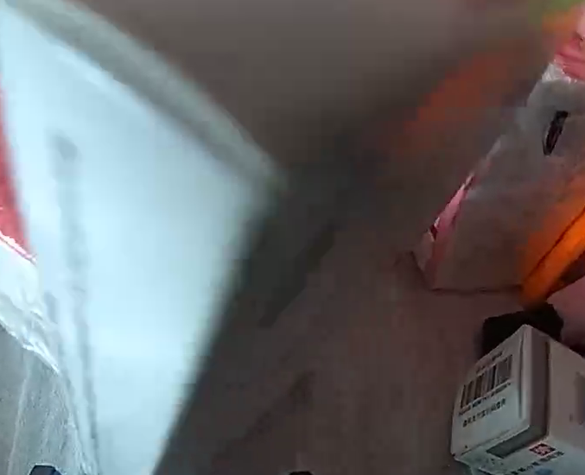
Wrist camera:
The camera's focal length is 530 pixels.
[request] Determine whether point [436, 454] or point [477, 291] is closer to the camera.
[reply] point [436, 454]
[request] Determine whether point [346, 351] or point [497, 404] is closer to the camera.
[reply] point [497, 404]
[request] Determine whether point [530, 365] or point [391, 381] is closer to the camera.
[reply] point [530, 365]
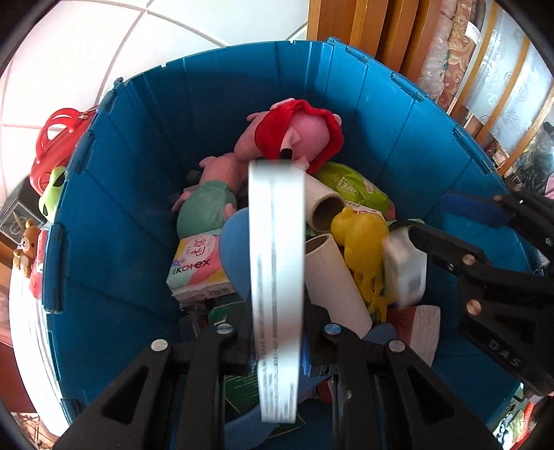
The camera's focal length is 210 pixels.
[request] Determine whether point [176, 189] or point [453, 252] is closer to the camera.
[reply] point [453, 252]
[request] Determine whether point [387, 281] or point [204, 241] is closer to the camera.
[reply] point [387, 281]
[request] Determine whether point [241, 67] or point [105, 203] is closer to the camera.
[reply] point [105, 203]
